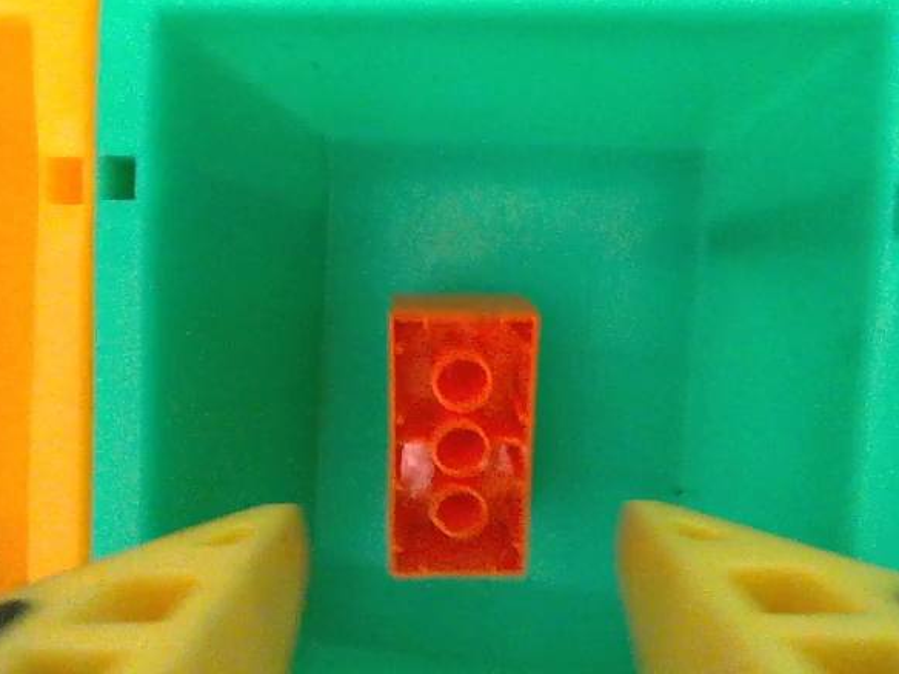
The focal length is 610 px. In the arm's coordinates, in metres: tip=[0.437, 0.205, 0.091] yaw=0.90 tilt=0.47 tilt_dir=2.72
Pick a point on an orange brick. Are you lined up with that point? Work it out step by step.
Orange brick: at (462, 436)
Going straight down, the gripper lands at: (475, 486)
Gap right in the image ~ -0.002 m
Gap up in the image ~ 0.010 m
Image right, in the arm's axes = (cos(yaw), sin(yaw)) = (cos(0.90), sin(0.90)) = (0.622, 0.783)
Image up, in the arm's axes = (-sin(yaw), cos(yaw)) = (-0.783, 0.622)
Move = gap right * image right + gap up * image up = -0.002 * (0.622, 0.783) + 0.010 * (-0.783, 0.622) = (-0.009, 0.005) m
Goal = tip + move = (0.437, 0.205) + (-0.009, 0.005) = (0.428, 0.210) m
Distance to move = sqrt((-0.009)**2 + 0.005**2) = 0.010 m
Lined up (within 0.02 m)? 0.010 < 0.02, so yes
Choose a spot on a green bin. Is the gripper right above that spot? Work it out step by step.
Green bin: at (211, 320)
Going straight down, the gripper lands at: (475, 486)
Gap right in the image ~ -0.045 m
Gap up in the image ~ 0.033 m
Image right, in the arm's axes = (cos(yaw), sin(yaw)) = (cos(0.90), sin(0.90)) = (0.622, 0.783)
Image up, in the arm's axes = (-sin(yaw), cos(yaw)) = (-0.783, 0.622)
Move = gap right * image right + gap up * image up = -0.045 * (0.622, 0.783) + 0.033 * (-0.783, 0.622) = (-0.054, -0.015) m
Goal = tip + move = (0.437, 0.205) + (-0.054, -0.015) = (0.383, 0.190) m
Distance to move = sqrt((-0.054)**2 + (-0.015)**2) = 0.056 m
Lined up (within 0.02 m)? 0.056 >= 0.02, so no
